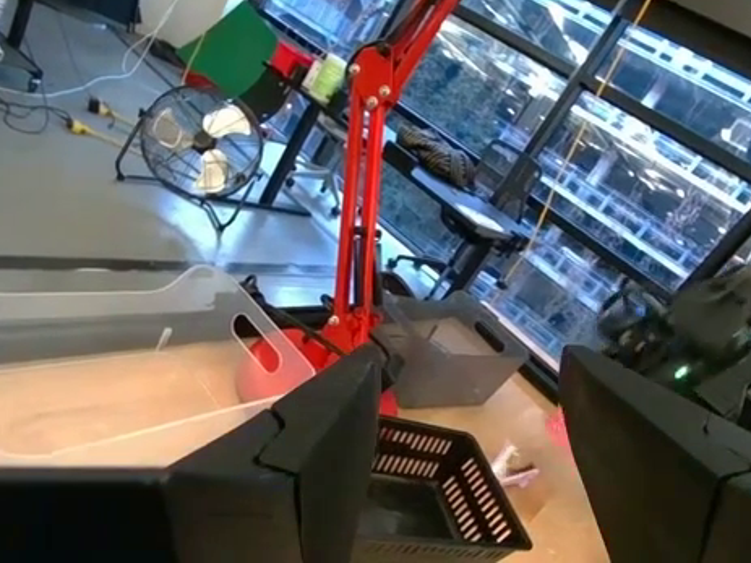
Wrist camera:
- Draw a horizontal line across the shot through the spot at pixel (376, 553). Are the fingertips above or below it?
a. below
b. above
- b. above
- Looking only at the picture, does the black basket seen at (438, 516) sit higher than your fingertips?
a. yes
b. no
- b. no
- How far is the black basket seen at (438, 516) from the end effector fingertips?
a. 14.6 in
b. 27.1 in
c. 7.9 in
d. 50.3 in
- a. 14.6 in
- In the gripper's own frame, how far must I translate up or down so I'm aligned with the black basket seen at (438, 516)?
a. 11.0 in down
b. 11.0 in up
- a. 11.0 in down
